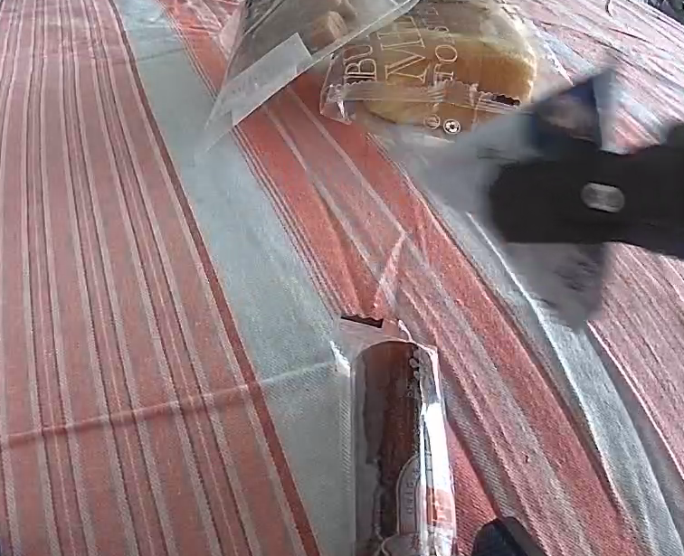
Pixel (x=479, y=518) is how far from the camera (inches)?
About 4.5 inches.
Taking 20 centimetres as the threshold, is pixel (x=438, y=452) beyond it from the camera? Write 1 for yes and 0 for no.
0
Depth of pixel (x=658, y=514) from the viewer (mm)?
About 120 millimetres.
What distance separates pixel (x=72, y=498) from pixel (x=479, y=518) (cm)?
About 9.1 centimetres.
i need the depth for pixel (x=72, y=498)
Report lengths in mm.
About 101 millimetres.
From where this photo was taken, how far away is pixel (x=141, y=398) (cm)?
About 12.2 centimetres.
